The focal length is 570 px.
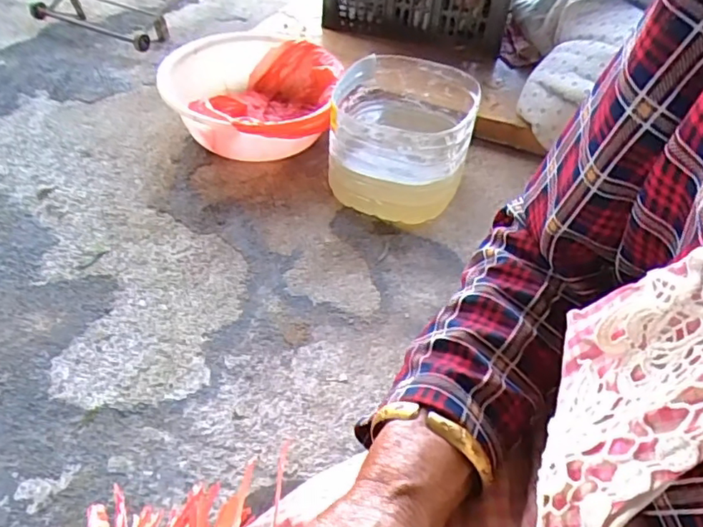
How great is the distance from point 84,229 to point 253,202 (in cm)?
29.6

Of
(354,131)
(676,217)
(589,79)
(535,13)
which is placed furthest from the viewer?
(535,13)

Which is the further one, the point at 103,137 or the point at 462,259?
the point at 103,137

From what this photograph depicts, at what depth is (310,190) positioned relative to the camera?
1.11m

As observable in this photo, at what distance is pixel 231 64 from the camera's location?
4.120 feet

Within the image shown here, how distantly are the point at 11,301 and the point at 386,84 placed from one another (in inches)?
29.35

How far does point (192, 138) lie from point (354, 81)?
0.35 m

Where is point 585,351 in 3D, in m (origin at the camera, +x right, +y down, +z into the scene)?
(0.099, 0.037, 0.240)

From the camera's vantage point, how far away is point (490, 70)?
1.39 meters

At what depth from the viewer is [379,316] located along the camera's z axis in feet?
2.95

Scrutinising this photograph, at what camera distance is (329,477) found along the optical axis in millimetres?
390

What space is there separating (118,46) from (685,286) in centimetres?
149.3

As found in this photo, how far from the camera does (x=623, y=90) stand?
0.789 feet

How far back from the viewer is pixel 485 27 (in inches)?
55.51

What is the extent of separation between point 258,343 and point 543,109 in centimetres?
72.4

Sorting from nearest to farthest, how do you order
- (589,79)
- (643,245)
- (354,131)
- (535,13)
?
(643,245) < (354,131) < (589,79) < (535,13)

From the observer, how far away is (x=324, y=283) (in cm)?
94.0

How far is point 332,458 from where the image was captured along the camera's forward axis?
74.1cm

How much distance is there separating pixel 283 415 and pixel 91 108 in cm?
84.0

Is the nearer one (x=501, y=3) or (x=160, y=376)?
(x=160, y=376)

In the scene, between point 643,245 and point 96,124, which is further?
point 96,124

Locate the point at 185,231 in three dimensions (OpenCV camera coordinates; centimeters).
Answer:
(-29.2, -5.6, 99.4)

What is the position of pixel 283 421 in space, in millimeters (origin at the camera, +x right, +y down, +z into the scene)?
(-93, 214, 768)
